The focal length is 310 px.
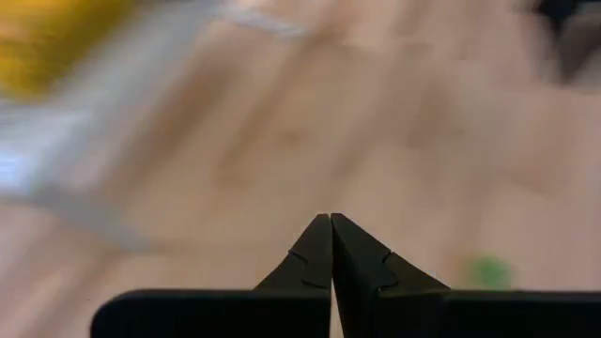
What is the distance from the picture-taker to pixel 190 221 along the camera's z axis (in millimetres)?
276

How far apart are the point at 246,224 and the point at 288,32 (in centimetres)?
25.3

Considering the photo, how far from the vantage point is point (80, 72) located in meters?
0.36

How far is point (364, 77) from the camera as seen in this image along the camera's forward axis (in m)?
0.35

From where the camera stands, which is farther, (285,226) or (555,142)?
(555,142)

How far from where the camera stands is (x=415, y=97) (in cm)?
34.0

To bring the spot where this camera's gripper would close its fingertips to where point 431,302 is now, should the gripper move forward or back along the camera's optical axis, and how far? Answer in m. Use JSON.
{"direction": "back", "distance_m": 0.070}

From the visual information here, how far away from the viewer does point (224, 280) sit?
253 mm

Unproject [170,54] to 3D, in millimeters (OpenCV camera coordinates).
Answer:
(-162, -143, 369)

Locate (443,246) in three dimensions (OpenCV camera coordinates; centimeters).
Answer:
(12.4, 6.5, 26.6)

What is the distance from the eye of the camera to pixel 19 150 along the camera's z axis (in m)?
0.31

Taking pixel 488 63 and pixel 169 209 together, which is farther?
pixel 488 63

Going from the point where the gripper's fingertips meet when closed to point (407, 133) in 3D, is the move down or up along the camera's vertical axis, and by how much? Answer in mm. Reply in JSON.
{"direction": "up", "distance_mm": 59}

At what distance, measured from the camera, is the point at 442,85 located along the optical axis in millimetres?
348

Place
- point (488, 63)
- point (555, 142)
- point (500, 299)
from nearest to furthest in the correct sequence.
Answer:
point (500, 299) < point (555, 142) < point (488, 63)

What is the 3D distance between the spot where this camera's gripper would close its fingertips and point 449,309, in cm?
7.4

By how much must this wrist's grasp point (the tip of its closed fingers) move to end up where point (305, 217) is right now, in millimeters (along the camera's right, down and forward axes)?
(-8, 22, 168)

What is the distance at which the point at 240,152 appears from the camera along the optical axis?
30.7 centimetres

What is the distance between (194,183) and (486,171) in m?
0.29

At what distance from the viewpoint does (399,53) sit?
0.37 meters

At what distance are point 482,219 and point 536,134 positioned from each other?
12.4 cm

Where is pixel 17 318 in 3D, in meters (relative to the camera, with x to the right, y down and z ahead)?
(-0.227, 0.116, 0.240)

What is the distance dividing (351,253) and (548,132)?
355 millimetres

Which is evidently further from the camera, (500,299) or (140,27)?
(140,27)

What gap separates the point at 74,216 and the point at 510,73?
1.605ft

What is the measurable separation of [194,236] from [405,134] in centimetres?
23.0

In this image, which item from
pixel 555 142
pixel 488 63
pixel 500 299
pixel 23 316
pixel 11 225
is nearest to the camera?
pixel 500 299
